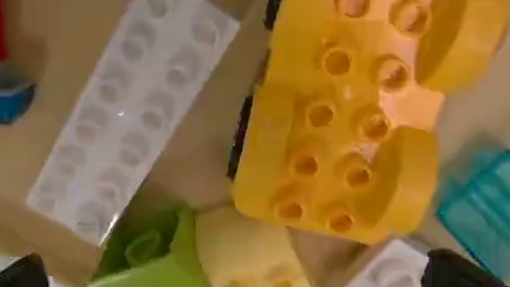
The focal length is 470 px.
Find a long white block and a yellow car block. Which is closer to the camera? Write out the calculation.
Long white block: pixel (133, 103), depth ≈ 15.5 cm
Yellow car block: pixel (340, 72), depth ≈ 12.6 cm
Compare the depths: 12.6 < 15.5
Closer to the camera: yellow car block
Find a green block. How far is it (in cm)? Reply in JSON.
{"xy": [160, 265], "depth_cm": 15.3}
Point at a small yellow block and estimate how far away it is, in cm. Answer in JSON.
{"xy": [261, 277], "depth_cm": 16.2}
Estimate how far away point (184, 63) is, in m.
0.149
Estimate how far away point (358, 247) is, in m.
0.177
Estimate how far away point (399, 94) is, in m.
0.128
